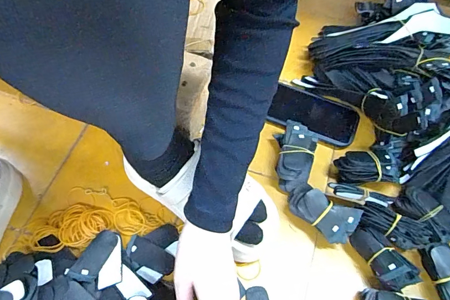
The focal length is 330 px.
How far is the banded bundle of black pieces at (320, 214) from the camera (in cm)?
46.5
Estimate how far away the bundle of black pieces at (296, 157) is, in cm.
50.5
